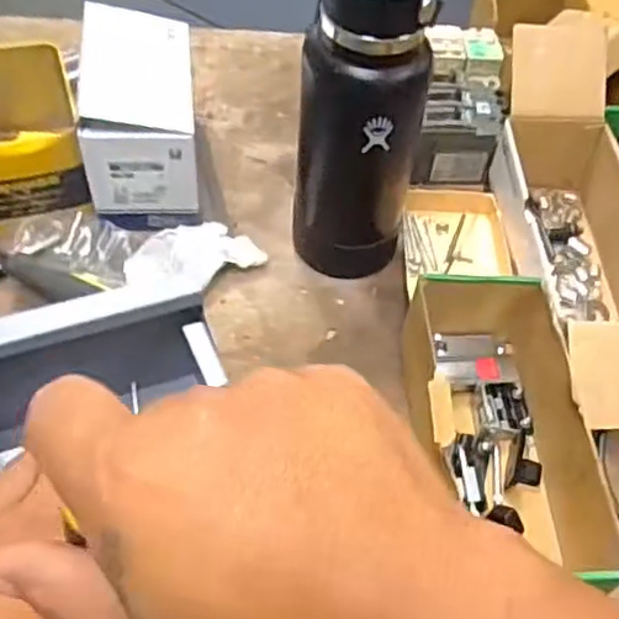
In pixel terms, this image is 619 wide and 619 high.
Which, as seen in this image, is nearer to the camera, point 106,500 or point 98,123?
point 106,500

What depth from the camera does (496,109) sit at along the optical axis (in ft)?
2.280

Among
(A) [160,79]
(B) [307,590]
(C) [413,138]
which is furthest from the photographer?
(A) [160,79]

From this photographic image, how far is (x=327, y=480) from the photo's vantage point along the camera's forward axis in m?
0.187

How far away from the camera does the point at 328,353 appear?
1.926 ft

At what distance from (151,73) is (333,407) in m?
0.472

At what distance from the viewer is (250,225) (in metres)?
0.666

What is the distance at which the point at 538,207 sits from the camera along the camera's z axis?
675 millimetres

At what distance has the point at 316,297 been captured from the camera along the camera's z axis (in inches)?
24.35

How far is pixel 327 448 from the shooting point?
0.193 meters

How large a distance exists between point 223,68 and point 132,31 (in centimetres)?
16.1

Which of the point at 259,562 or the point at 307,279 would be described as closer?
the point at 259,562

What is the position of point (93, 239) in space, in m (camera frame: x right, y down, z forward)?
(-0.176, -0.054, 0.627)

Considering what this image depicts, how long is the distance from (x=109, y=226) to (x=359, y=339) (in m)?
0.229

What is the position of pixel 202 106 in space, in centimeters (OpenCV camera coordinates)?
(-10.1, -19.3, 74.6)

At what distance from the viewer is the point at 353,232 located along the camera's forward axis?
0.596 meters

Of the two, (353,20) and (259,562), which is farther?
(353,20)

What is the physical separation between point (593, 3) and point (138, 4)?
1.657m

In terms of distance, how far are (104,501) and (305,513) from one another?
0.161 feet

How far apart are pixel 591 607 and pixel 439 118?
533 mm

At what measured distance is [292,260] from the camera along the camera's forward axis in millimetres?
636

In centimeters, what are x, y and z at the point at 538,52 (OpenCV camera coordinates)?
(19.9, -22.0, 64.8)

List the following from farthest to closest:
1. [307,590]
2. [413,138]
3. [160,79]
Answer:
[160,79], [413,138], [307,590]
